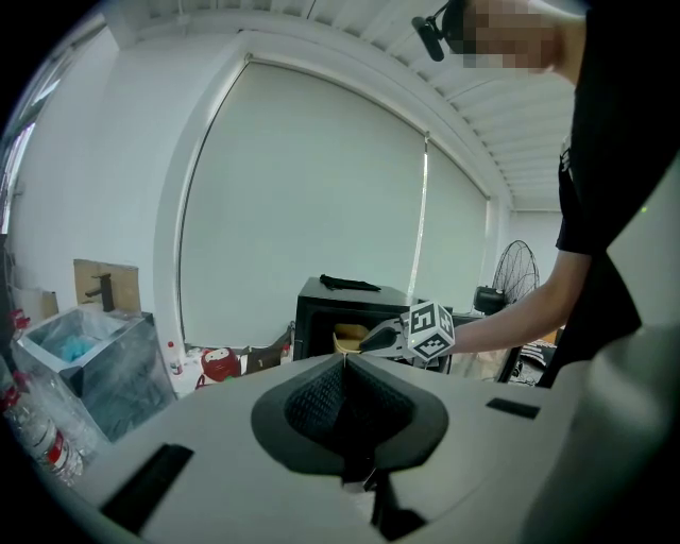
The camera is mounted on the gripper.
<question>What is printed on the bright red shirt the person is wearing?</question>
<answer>The person's shirt is black, not bright red.</answer>
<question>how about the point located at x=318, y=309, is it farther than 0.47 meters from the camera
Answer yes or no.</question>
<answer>No.</answer>
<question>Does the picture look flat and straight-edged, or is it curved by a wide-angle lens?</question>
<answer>It is strongly curved by a wide-angle, fisheye-style lens, with dark corners.</answer>
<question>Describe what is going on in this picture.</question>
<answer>In a white room with large pale blinds, a person in dark clothing reaches toward an open dark box-like object with a gripper bearing a black-and-white patterned cube, seen past another gripper in the foreground.</answer>
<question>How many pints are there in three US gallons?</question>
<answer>There are 24 US pints in three US gallons.</answer>
